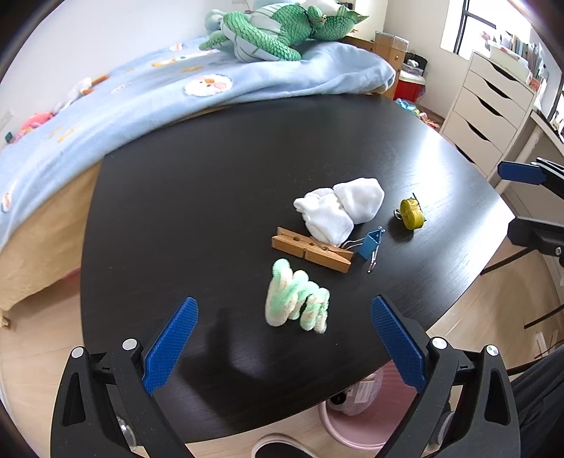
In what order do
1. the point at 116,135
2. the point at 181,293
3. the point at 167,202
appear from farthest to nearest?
the point at 116,135 → the point at 167,202 → the point at 181,293

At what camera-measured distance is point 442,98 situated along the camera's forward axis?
3.347 feet

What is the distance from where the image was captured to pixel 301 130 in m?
0.266

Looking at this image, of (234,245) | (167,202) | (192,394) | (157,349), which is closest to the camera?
(157,349)

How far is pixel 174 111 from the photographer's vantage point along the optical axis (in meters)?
0.271

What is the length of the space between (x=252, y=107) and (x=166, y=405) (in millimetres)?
392

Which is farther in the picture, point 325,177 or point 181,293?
point 325,177

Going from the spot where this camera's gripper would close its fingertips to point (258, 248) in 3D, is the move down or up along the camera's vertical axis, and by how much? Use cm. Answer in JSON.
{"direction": "up", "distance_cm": 2.7}

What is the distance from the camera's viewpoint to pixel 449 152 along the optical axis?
27.7cm

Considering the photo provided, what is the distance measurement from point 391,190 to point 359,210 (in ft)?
0.287

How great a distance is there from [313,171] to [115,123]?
13.30 inches

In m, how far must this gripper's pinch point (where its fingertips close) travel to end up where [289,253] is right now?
0.041

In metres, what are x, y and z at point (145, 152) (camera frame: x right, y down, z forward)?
(-0.199, -0.124, 0.244)

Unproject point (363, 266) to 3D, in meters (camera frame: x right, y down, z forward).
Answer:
(0.062, 0.021, 0.162)

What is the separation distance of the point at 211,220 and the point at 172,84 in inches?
13.04

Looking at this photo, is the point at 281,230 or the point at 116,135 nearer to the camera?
the point at 281,230

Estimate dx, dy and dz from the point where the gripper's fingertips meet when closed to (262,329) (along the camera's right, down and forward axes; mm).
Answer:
(-14, 25, 5)

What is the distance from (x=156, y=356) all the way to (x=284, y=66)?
0.457 m

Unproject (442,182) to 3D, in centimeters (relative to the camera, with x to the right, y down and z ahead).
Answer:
(21.1, -7.6, 22.7)

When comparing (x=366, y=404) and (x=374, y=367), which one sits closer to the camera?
(x=374, y=367)

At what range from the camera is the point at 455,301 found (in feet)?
0.469

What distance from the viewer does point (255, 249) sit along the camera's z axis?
0.550ft

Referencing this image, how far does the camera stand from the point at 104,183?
21.2 centimetres

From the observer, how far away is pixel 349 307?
14.4 centimetres

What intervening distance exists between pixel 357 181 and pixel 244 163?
126mm

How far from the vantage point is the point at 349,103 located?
0.334 m

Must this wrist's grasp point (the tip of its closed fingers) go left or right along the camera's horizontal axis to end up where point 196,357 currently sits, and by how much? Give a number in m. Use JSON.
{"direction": "left", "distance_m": 0.059}
